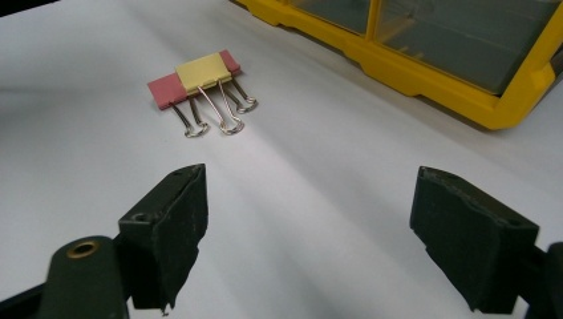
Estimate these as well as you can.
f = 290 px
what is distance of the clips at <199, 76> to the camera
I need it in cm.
Estimated at 25.1 cm.
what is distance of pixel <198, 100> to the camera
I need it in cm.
Estimated at 27.2 cm.
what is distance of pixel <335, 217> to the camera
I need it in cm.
Estimated at 18.2 cm.
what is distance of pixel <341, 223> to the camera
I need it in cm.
Estimated at 17.9 cm.
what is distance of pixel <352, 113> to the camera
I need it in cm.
Estimated at 23.9 cm.
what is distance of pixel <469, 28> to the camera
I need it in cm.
Estimated at 19.6 cm.
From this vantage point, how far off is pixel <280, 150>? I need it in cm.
Close to 22.2 cm.
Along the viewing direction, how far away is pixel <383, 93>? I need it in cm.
Maybe 25.1 cm.
